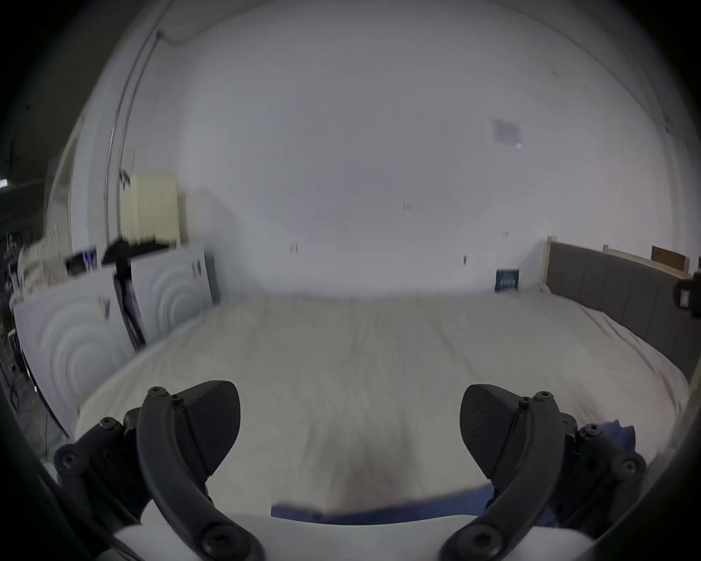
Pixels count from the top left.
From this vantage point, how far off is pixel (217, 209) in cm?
It's 122.1cm away.
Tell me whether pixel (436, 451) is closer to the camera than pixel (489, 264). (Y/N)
Y.
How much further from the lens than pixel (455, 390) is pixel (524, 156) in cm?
Around 45.7cm deeper.
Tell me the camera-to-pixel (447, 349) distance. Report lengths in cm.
Its depth is about 59.8cm.
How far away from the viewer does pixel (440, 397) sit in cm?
It's 41.7cm away.
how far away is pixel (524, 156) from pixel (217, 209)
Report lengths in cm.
Somewhere around 201.6cm.
